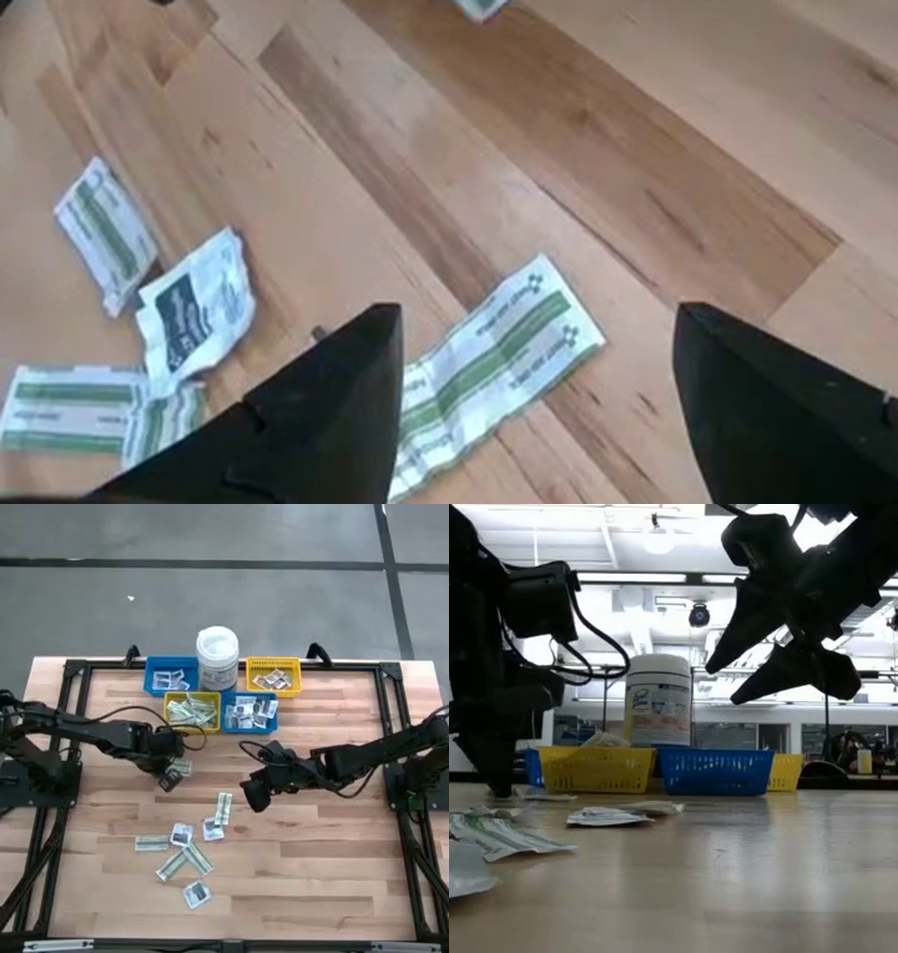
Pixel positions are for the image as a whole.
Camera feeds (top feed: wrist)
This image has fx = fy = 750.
<question>Operator question: how far should I jog the arm left/right and up/down to center on the green strip packet at (499, 354)? Reply in plain English.</question>
<answer>0.005 metres to the left and 0.067 metres down should do it.</answer>
<question>How far in front of the end effector tip, along its axis, is the green strip packet at (499, 354)? Reply in plain English.</question>
<answer>Approx. 0.101 metres.</answer>
